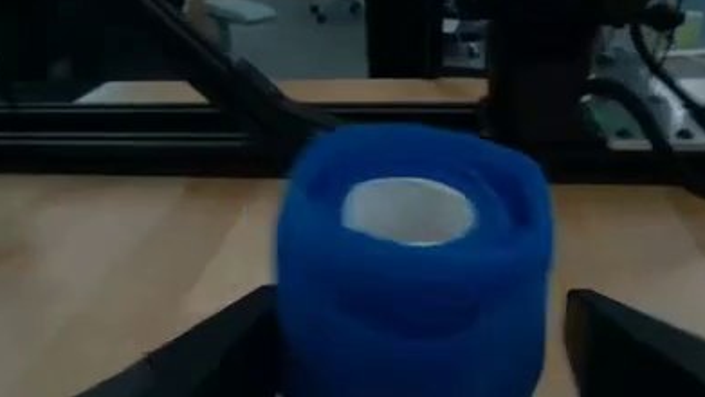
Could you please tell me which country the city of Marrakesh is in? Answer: Marrakesh is in Morocco.
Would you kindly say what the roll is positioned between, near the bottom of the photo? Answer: The two dark gripper fingers
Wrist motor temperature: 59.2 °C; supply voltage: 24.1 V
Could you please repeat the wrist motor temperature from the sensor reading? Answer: 59.2 °C
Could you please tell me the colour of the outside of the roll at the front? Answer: Blue
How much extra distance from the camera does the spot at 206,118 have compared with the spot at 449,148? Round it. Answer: approx. 27 cm
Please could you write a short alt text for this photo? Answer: A blue roll with a pale hollow centre stands between a robot gripper's dark fingers above a wooden surface.
